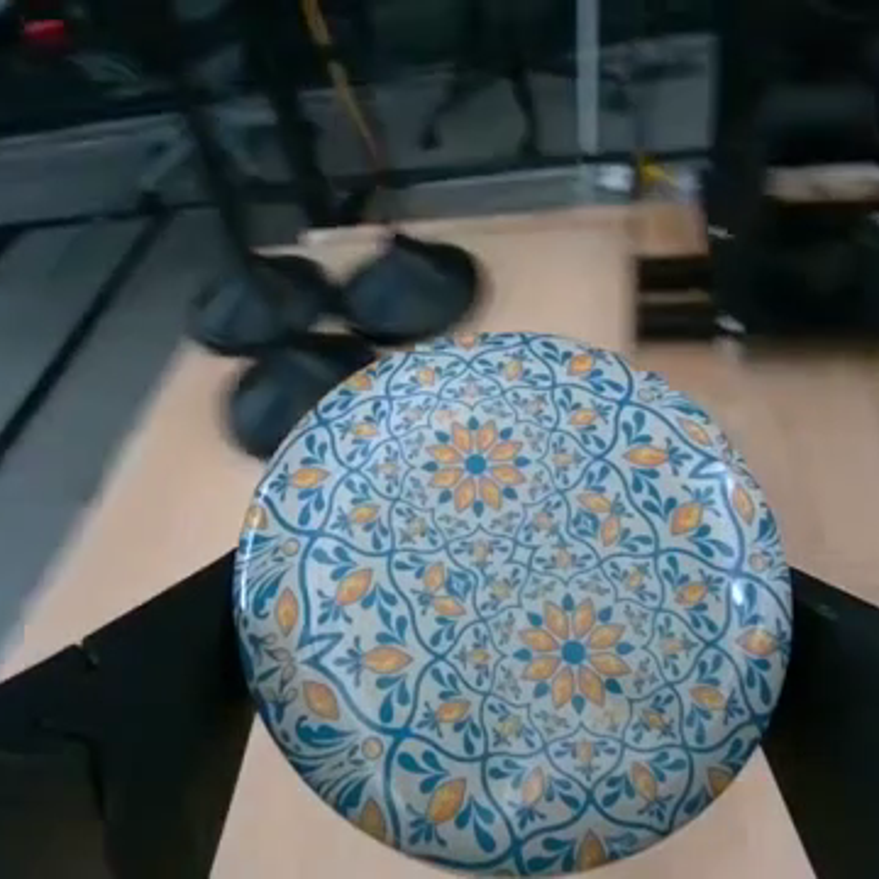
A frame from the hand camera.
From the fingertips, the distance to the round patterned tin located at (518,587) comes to 26 mm.
